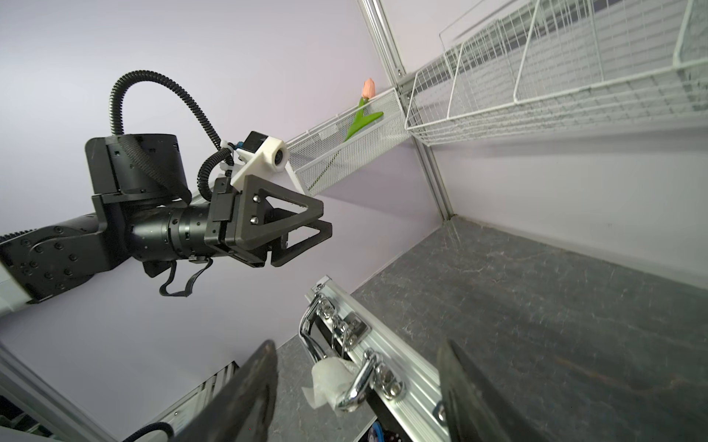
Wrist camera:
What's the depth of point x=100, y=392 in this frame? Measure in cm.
approx. 57.2 cm
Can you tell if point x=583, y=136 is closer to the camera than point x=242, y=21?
yes
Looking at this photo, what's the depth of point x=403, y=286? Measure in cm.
approx. 59.3 cm
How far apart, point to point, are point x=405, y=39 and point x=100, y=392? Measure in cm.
approx. 103.8 cm
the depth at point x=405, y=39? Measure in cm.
approx. 57.1 cm
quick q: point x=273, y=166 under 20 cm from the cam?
no
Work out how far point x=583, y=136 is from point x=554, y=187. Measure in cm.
approx. 9.8 cm
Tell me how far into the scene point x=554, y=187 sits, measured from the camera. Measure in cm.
approx. 44.6 cm
